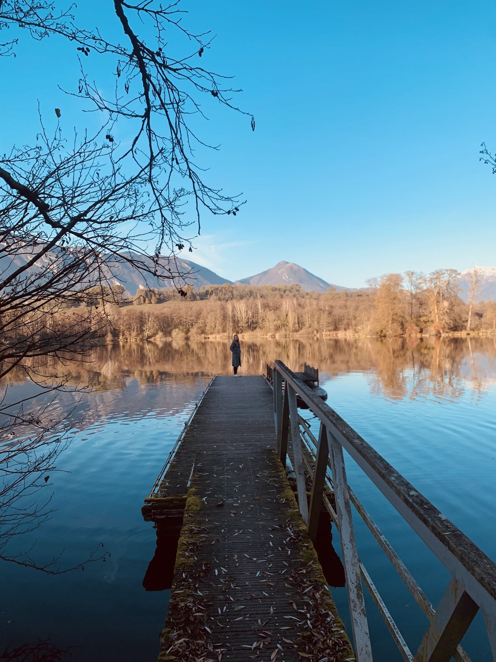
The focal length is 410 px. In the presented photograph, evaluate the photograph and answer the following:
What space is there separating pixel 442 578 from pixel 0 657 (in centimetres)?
562

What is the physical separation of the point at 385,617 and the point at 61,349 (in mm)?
2926

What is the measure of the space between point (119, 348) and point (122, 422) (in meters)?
45.7

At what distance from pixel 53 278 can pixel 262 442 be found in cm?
557

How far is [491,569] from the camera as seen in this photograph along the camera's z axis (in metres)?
1.14

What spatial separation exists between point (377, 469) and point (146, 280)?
1.85 metres

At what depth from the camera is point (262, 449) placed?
22.4ft

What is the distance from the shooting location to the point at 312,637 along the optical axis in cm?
275

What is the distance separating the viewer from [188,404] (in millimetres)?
17719

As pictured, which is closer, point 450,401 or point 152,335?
point 450,401

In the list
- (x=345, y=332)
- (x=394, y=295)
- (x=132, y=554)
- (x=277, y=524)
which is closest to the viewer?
(x=277, y=524)

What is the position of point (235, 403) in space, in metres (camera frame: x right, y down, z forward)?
(-0.38, 2.20, 12.62)

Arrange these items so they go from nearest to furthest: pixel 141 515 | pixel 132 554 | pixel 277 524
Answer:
pixel 277 524 → pixel 132 554 → pixel 141 515

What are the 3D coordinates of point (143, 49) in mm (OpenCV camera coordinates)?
(-682, -1828, 2684)

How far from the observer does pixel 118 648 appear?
4605 mm

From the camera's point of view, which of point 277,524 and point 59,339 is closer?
point 59,339

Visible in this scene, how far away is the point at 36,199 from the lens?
263cm

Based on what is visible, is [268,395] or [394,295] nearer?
[268,395]

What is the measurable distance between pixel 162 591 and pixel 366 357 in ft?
106

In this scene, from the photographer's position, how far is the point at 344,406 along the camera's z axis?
54.8 ft

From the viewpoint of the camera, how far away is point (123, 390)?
846 inches

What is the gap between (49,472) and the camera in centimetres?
1011

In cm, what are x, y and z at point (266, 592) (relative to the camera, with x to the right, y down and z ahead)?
(15, 204, 323)
